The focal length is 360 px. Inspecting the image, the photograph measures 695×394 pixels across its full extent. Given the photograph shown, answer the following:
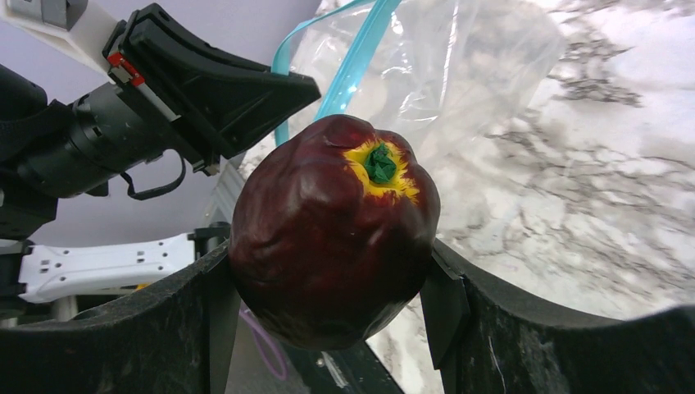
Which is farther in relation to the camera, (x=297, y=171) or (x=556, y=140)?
(x=556, y=140)

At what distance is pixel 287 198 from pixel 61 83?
2.117 feet

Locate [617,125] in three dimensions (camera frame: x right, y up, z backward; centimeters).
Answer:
(24.0, 6.7, -31.5)

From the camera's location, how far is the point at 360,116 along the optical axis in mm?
537

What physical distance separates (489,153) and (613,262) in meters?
0.155

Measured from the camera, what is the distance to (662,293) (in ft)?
0.906

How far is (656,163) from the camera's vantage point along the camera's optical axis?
29.3 cm

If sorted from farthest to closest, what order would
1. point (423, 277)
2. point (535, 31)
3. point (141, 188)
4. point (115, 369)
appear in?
point (141, 188)
point (535, 31)
point (423, 277)
point (115, 369)

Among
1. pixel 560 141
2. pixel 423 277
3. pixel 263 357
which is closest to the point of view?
pixel 423 277

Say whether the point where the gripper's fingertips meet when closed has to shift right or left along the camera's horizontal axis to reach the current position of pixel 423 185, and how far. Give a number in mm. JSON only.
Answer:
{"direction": "right", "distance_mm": 29}

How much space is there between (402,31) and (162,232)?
639mm

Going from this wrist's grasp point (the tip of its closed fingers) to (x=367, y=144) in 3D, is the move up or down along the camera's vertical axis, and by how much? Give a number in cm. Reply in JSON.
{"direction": "up", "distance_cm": 3.4}

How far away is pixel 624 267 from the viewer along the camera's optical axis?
0.295m

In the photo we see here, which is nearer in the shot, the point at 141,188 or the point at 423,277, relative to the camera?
the point at 423,277

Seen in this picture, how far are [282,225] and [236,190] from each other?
2.258ft

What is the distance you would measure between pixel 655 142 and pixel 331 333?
0.335 m

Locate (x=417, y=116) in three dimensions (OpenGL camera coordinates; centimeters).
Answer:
(8.8, 10.8, -46.5)

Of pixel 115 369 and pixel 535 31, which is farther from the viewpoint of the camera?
pixel 535 31

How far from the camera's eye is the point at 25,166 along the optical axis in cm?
23.7

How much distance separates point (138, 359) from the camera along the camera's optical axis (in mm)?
69

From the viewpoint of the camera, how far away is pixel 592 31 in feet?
1.125

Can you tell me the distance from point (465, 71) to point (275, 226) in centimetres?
40.3

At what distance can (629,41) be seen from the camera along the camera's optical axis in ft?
1.052

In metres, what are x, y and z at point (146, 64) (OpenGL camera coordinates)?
(-0.118, 0.078, -0.204)

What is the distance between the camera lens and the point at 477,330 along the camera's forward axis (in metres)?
0.083

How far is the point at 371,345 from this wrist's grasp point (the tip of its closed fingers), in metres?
0.346

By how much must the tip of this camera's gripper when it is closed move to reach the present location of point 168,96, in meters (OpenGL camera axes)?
(-0.104, 0.081, -0.066)
